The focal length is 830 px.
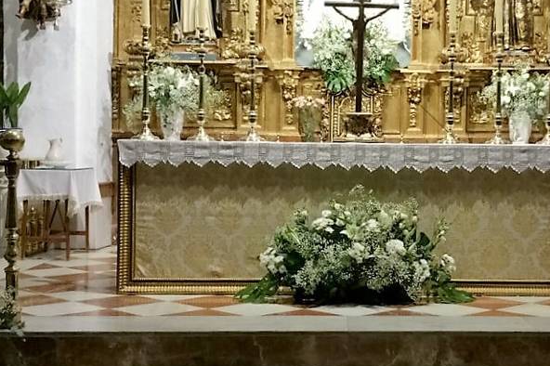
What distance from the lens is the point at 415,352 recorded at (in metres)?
4.92

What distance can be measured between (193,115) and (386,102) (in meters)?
2.51

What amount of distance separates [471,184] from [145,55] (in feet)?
9.27

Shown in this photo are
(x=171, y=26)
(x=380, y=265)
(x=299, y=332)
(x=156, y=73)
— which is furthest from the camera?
(x=171, y=26)

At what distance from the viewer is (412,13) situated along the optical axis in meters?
9.31

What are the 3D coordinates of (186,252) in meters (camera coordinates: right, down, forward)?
(-0.66, 0.52, 6.22)

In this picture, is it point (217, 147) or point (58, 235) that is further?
point (58, 235)

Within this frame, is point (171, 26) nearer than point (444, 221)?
No

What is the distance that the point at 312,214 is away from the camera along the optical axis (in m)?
6.26

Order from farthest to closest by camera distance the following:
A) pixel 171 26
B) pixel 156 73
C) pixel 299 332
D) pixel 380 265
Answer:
pixel 171 26 > pixel 156 73 > pixel 380 265 > pixel 299 332

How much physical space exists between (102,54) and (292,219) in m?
3.96

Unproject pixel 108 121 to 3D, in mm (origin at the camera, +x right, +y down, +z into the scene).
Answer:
(-1853, -688, 9268)

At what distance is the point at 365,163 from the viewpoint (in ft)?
20.1

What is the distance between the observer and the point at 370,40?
7.77 meters

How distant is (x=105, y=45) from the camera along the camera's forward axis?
919 cm

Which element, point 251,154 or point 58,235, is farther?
point 58,235

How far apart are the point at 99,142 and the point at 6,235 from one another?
4.03 meters

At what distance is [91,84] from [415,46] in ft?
11.8

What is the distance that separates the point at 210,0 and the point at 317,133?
314cm

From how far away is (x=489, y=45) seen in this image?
30.6 feet

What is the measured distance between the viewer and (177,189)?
244 inches

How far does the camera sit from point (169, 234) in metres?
6.20

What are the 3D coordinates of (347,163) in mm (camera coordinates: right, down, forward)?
(534, -141, 6146)
